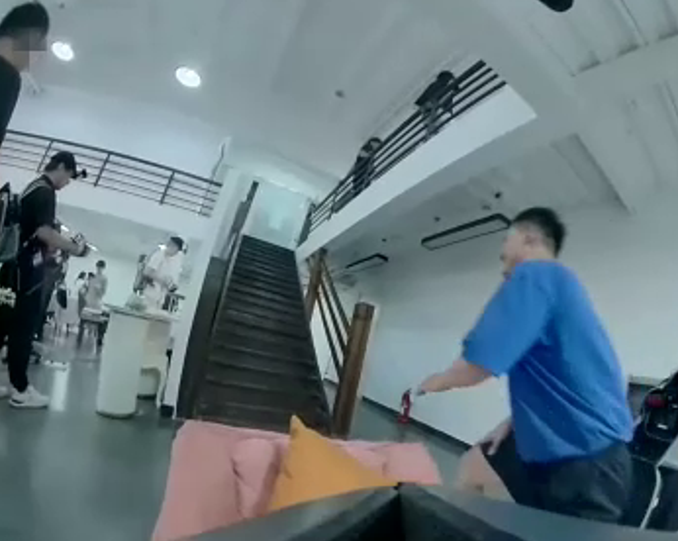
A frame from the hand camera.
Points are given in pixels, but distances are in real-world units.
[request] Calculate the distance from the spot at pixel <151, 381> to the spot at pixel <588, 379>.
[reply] My estimate is 2.87 m.
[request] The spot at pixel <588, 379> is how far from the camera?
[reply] I'd say 0.52 m.
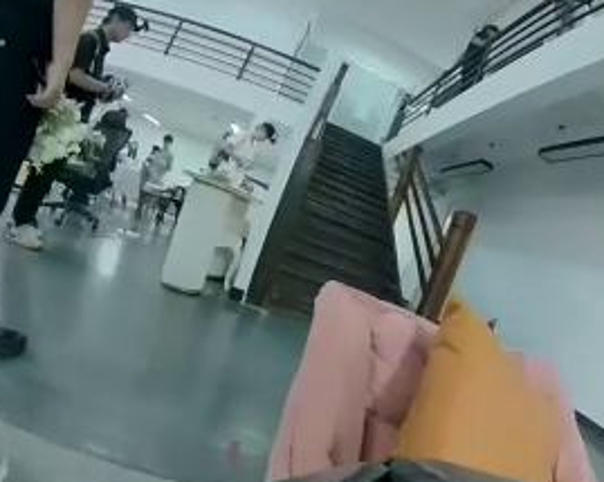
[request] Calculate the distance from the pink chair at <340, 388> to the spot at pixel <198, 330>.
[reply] My estimate is 1.38 m.
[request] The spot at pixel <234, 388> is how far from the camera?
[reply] I'd say 1.23 m.
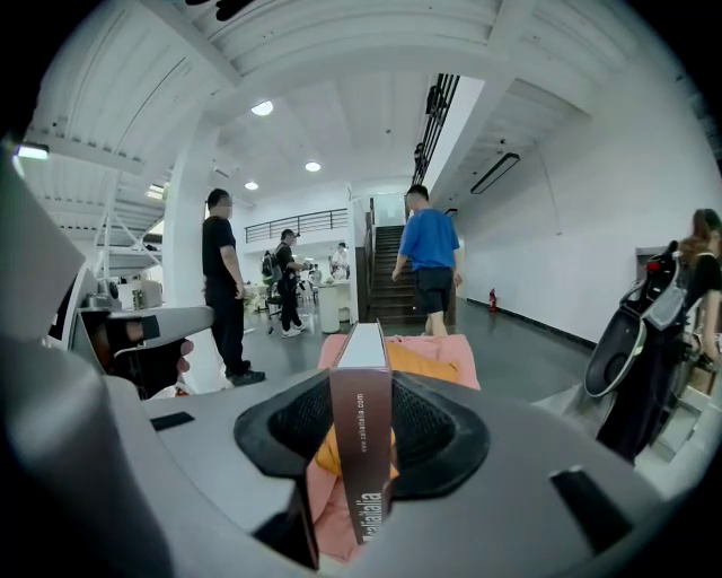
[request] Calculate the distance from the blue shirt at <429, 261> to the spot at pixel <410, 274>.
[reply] My estimate is 2.38 m.
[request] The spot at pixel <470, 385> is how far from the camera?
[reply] I'd say 0.50 m.
